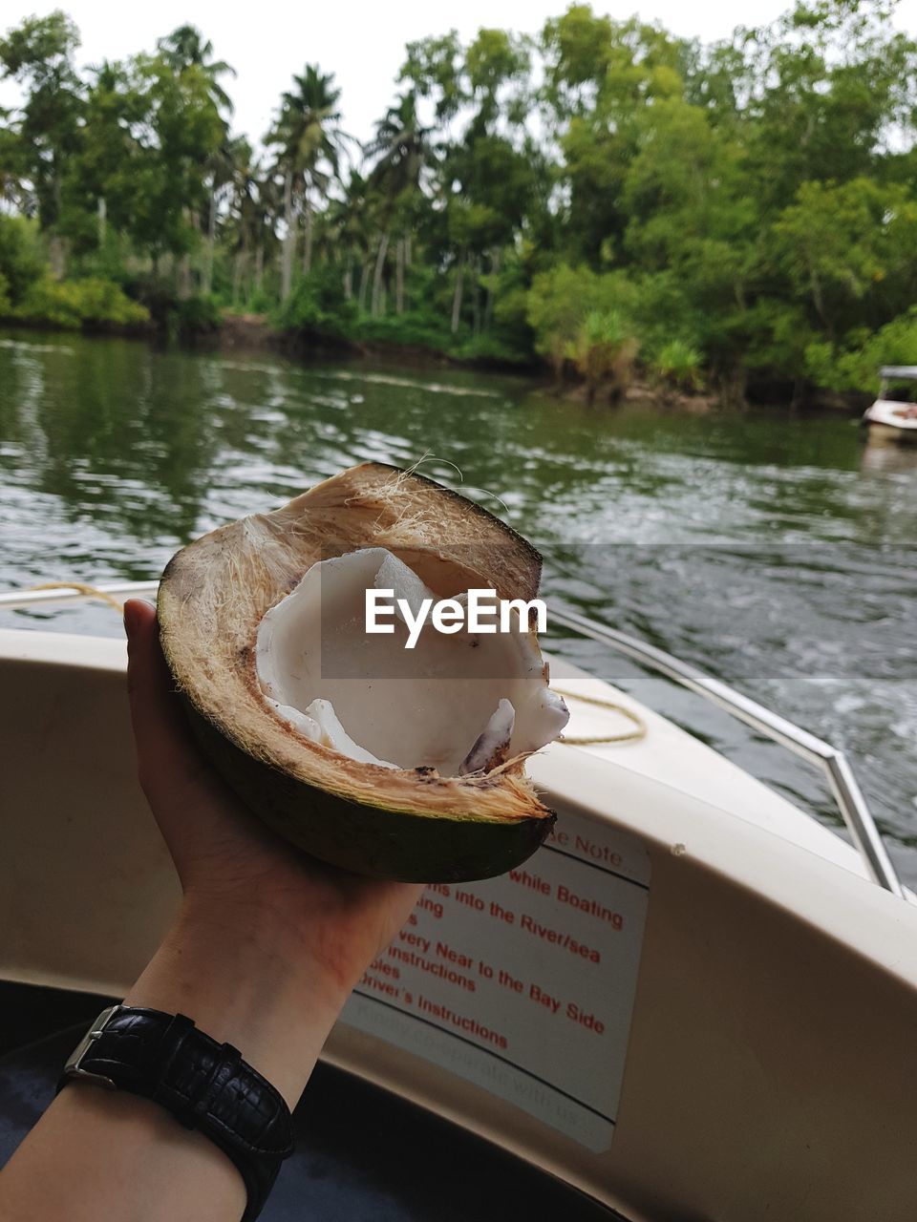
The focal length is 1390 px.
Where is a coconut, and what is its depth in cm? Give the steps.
Location: (359, 690)
Endpoints: (253, 518), (502, 871)
Span in pixels = sqrt((502 - 253)**2 + (871 - 518)**2) = 432 px
True span ~ 13.4 cm
Distance = focal length * true span / span in pixels = 1390 * 13.4 / 432 = 43.1 cm
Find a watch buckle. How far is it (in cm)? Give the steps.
Location: (84, 1048)
Endpoints: (81, 1081), (109, 1006)
Span in pixels = sqrt((109 - 81)**2 + (1081 - 1006)**2) = 80 px
True span ~ 2.1 cm
Distance = focal length * true span / span in pixels = 1390 * 2.1 / 80 = 36.5 cm
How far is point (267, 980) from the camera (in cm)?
37.3
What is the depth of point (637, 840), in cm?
50.9
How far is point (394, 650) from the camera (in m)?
0.447
